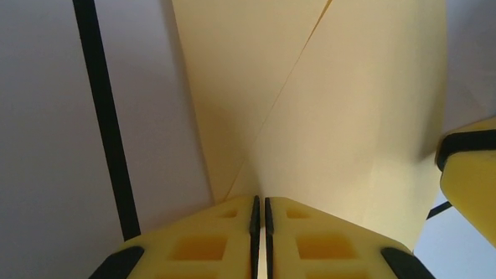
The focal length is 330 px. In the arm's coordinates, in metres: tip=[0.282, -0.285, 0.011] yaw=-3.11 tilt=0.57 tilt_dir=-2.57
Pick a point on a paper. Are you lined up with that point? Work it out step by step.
Paper: pixel (343, 80)
Spot straight below the gripper: (258, 206)
Offset right in the picture ≈ 0.029 m
Offset up in the picture ≈ 0.035 m
Picture right, in the arm's axes = (cos(yaw), sin(yaw)) = (cos(-3.11), sin(-3.11)) = (-1.000, -0.032)
Picture up, in the arm's axes = (-sin(yaw), cos(yaw)) = (0.032, -1.000)
Move = offset right * picture right + offset up * picture up = 0.029 * (-1.000, -0.032) + 0.035 * (0.032, -1.000) = (-0.028, -0.036) m
Goal = tip + move = (0.282, -0.285) + (-0.028, -0.036) = (0.254, -0.321) m
Length of the move = sqrt((-0.028)^2 + (-0.036)^2) = 0.046 m
Lined up (within 0.02 m)? 0.046 >= 0.02, so no
